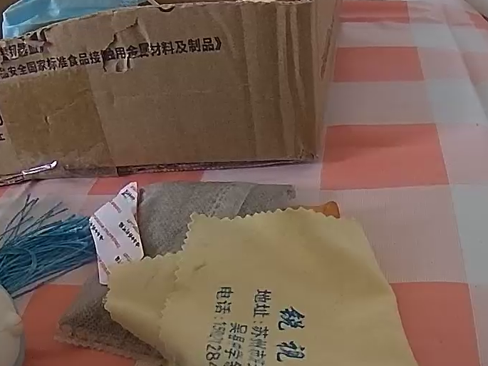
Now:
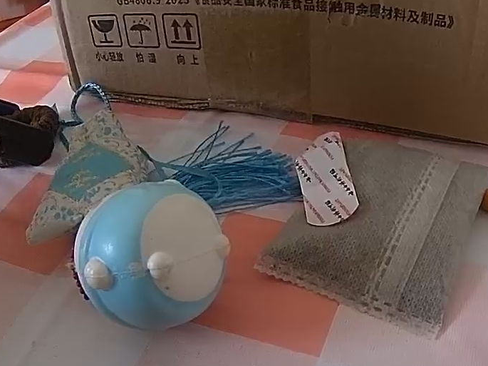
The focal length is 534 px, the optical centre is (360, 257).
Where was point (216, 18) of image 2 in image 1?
[8, 90]
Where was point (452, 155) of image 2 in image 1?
[254, 179]
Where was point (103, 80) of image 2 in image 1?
out of view
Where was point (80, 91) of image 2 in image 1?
out of view
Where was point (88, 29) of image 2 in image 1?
out of view
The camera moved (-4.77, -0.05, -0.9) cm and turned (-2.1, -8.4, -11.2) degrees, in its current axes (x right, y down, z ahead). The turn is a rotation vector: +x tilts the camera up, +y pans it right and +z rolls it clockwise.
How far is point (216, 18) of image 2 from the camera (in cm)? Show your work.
Match in image 1: (8, 90)
Lens distortion: too large to triangulate
Depth by eye ~ 22.6 cm
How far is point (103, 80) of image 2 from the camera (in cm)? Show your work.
Match in image 1: out of view, so can't triangulate
Depth by eye ~ 26.5 cm
